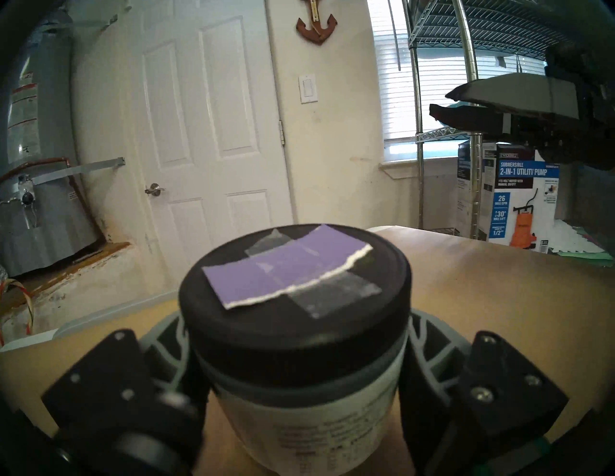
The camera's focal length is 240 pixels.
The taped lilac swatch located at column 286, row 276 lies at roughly 6.6 cm from the camera.
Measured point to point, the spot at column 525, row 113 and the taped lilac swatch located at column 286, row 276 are 17.5 cm apart.
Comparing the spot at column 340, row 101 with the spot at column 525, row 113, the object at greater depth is the spot at column 340, row 101.
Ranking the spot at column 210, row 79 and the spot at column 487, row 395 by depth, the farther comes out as the spot at column 210, row 79.
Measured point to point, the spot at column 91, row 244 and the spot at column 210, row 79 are 116.0 cm apart.
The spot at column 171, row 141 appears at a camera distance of 109.8 cm.
